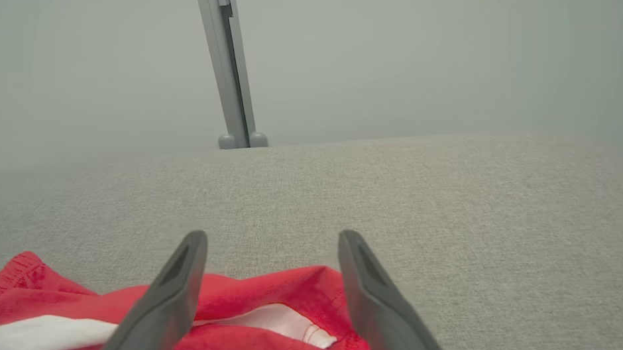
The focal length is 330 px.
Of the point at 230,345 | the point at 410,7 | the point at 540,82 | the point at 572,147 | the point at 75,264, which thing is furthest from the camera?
the point at 540,82

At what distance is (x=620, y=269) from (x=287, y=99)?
0.578 meters

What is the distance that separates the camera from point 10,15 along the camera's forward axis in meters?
0.581

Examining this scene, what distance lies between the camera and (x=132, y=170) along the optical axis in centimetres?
38.5

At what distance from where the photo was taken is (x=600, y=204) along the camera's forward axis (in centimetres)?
30.0

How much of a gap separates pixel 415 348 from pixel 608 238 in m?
0.281

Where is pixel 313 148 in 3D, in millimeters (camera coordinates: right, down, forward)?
(1, -33, 421)

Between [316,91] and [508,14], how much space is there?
35.1 centimetres

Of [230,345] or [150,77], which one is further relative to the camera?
[150,77]

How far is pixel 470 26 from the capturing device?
2.103ft

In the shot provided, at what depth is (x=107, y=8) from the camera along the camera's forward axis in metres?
0.593

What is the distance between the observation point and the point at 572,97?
2.350 ft

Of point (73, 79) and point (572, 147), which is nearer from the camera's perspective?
point (572, 147)

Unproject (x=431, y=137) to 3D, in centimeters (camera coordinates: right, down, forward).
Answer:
(14.6, -4.5, 43.2)

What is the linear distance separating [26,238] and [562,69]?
88.4 centimetres

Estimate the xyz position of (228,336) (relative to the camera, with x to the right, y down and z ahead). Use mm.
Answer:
(-39, 77, 146)

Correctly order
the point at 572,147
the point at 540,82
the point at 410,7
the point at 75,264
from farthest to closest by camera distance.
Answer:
the point at 540,82 → the point at 410,7 → the point at 572,147 → the point at 75,264

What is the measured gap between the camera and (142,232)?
0.884ft

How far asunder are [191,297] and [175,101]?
694mm

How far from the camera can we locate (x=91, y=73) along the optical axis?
0.650 m

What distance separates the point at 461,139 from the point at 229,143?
48.9 centimetres

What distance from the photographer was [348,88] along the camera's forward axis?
27.33 inches

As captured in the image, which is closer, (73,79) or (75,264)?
(75,264)
